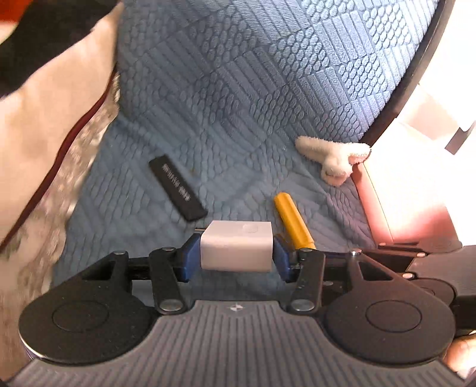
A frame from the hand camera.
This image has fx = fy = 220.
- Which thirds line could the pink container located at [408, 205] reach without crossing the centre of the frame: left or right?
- Right
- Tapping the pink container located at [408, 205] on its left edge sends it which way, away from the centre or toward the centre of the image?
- Away from the centre
